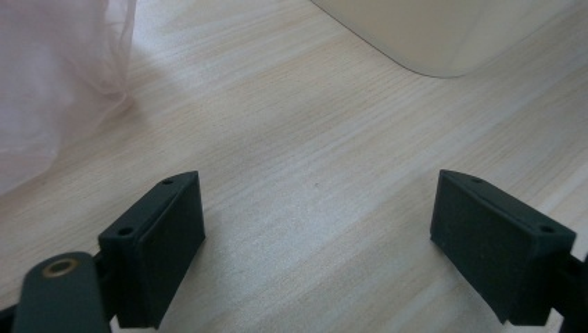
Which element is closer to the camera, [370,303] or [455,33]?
[370,303]

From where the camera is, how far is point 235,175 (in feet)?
0.38

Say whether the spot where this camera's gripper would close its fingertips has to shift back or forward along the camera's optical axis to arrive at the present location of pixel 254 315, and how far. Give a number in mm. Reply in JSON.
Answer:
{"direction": "back", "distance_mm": 22}

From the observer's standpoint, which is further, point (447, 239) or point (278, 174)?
point (278, 174)

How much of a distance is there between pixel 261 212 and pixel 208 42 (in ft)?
0.32

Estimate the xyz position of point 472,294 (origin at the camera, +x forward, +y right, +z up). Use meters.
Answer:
(0.095, 0.057, -0.041)

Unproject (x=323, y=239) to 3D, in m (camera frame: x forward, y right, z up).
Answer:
(0.103, 0.010, -0.025)

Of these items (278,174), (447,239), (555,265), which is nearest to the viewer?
(555,265)

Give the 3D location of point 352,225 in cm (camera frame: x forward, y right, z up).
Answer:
(10.6, 2.1, -2.1)

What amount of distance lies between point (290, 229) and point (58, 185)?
0.09 metres

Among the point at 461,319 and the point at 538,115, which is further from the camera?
the point at 538,115

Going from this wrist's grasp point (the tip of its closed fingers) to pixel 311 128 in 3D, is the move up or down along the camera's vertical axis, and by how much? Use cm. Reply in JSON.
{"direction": "up", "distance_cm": 2.4}

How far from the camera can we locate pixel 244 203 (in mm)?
110

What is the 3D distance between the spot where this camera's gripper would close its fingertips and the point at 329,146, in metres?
0.02

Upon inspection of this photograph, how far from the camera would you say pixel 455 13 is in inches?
4.40

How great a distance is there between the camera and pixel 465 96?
0.443ft

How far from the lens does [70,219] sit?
0.11 metres

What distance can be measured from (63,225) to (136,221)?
63 mm

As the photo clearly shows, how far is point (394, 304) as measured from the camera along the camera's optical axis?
0.307 feet

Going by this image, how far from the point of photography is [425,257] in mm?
101

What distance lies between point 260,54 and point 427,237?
111mm

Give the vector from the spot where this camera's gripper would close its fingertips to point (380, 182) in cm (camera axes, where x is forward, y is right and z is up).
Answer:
(0.1, 2.3, 0.2)

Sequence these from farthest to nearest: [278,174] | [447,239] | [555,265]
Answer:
[278,174] → [447,239] → [555,265]

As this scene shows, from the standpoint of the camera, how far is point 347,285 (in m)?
0.10

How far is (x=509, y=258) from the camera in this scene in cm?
6.4

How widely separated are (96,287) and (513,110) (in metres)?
0.16

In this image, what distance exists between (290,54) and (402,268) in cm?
10.8
